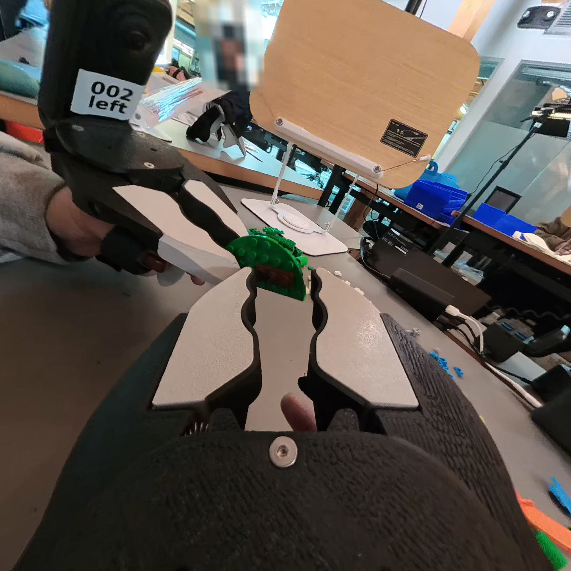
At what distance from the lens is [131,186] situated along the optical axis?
141 millimetres

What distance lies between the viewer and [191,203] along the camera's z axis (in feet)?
0.533

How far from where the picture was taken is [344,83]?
408 millimetres

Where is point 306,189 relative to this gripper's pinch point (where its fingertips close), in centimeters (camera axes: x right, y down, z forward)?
(6.3, -28.3, 58.5)

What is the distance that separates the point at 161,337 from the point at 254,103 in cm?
48.8

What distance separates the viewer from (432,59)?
385 millimetres

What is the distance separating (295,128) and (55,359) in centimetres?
44.3

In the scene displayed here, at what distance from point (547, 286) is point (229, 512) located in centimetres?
173.3

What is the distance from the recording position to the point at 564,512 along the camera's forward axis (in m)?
0.205

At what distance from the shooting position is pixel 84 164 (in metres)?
0.134

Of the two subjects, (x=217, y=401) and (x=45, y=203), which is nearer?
(x=217, y=401)

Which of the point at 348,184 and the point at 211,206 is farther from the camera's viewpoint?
the point at 348,184

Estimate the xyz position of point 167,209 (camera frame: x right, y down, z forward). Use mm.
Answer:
(-70, -45, 143)

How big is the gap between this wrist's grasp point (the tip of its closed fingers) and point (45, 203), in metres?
0.167

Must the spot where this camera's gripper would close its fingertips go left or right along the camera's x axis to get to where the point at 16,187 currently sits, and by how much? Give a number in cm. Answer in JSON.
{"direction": "left", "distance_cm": 17.3}

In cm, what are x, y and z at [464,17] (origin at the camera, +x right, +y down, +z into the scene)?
(148.9, -223.1, 199.8)

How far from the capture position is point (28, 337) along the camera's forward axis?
155mm

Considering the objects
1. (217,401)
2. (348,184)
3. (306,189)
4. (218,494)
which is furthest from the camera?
(348,184)

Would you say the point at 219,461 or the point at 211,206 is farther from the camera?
the point at 211,206

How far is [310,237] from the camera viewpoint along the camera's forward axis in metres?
0.504

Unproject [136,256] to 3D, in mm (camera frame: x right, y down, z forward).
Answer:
(-88, -17, 142)

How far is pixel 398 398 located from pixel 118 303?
220 millimetres

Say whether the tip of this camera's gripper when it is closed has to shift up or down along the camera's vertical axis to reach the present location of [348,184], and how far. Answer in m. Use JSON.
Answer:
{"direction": "up", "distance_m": 0.887}

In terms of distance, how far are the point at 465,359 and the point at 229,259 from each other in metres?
0.383

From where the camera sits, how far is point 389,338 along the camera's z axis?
83 millimetres

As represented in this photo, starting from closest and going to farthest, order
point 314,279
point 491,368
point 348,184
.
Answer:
point 314,279 < point 491,368 < point 348,184

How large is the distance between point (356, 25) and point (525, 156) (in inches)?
146.72
